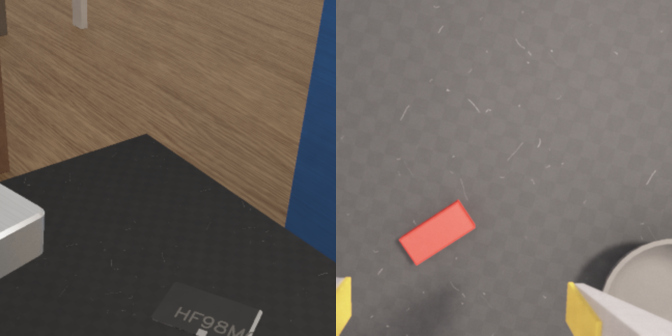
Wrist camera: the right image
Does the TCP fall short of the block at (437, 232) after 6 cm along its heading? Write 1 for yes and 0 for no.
1
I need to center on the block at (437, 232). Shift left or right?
Pretty sure it's left.
